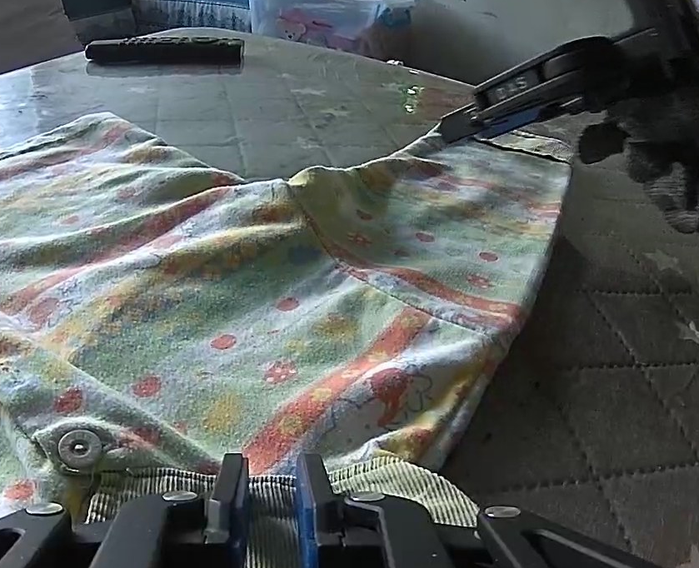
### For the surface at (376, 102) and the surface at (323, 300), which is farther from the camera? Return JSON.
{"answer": "surface at (376, 102)"}

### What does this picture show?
A small, brightly patterned garment lies spread on a grey quilted-looking surface while a dark gripper pinches its edge and another gripper's jaws show at the bottom.

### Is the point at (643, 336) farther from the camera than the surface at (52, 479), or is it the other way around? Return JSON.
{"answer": "point at (643, 336)"}

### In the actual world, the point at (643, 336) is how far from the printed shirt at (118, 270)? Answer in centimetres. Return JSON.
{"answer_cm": 23.8}

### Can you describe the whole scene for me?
A pastel garment with dots, stripes and little flowers is laid out on a shiny grey surface with a stitched quilt-like pattern. One dark gripper holds the garment near the upper right, and the jaws of another point in from the bottom, close to a ribbed band and a round button. Behind them are a long black object and a see-through container with something colourful in it.

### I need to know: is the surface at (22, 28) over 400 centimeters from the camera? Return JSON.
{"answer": false}

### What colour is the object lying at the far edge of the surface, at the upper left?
Black

